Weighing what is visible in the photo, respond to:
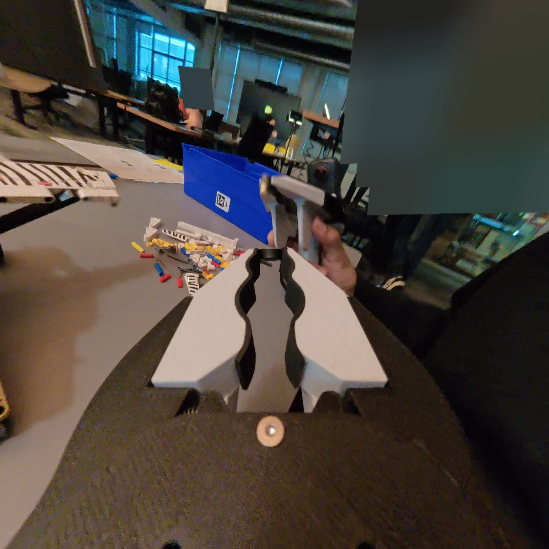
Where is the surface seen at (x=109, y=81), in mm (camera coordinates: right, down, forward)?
(-2809, -3291, 3925)

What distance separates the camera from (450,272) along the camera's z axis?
3.708m

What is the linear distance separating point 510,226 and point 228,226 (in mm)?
5418

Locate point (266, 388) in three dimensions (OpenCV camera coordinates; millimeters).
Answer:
(-6, 94, 190)

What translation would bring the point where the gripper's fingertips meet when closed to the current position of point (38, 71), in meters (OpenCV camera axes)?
(-0.331, -0.270, 0.170)

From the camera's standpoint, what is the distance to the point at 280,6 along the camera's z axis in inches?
163.88

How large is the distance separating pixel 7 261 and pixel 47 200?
0.097m

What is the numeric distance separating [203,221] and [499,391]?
1.455ft

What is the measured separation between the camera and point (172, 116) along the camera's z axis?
2.260 m

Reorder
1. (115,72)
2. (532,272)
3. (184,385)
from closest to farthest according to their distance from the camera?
1. (184,385)
2. (532,272)
3. (115,72)

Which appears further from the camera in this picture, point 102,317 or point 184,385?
point 102,317

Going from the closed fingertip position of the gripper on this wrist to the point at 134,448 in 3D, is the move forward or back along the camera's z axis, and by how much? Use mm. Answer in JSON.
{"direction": "back", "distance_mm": 105}

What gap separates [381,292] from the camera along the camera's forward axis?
305 mm

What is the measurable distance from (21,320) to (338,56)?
6565mm

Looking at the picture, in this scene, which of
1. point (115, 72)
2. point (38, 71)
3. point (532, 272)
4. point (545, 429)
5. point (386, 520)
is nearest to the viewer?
point (386, 520)

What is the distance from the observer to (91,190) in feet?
0.648

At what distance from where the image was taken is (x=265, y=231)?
43.0 centimetres

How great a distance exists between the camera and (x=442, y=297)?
2680mm

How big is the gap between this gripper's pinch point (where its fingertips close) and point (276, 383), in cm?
11.7

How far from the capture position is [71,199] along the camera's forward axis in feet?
0.609

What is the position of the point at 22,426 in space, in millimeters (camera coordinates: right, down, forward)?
(-136, 82, 124)

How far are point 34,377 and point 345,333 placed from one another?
193 mm

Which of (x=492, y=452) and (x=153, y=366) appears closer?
(x=153, y=366)

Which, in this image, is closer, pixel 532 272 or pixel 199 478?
pixel 199 478

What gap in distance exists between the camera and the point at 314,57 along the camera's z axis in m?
4.878

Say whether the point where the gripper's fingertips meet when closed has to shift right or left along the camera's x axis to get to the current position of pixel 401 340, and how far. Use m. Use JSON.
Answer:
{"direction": "right", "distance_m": 0.157}

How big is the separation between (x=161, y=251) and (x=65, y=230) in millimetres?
111
